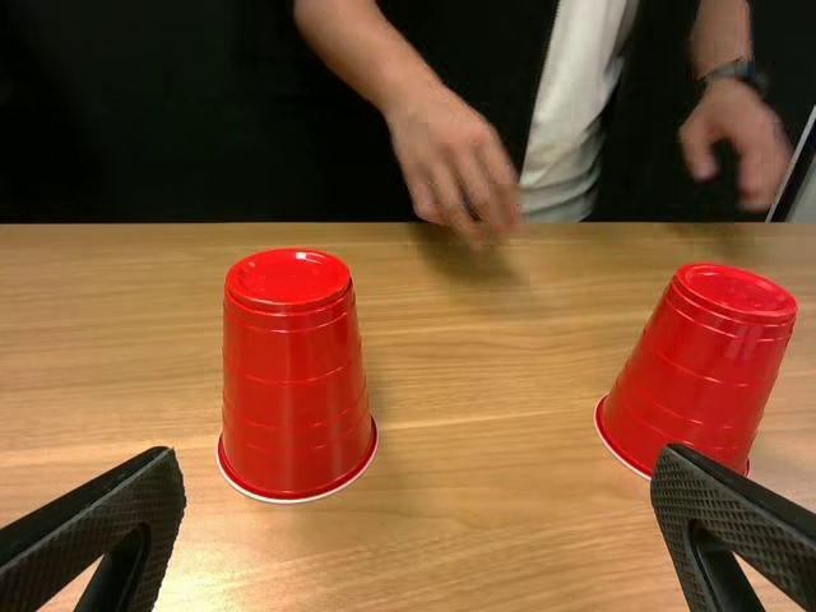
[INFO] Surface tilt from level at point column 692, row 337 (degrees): 85
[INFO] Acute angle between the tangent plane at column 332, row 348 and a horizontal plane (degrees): 83
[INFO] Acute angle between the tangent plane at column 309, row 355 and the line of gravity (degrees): 8
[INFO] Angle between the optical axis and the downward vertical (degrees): 59
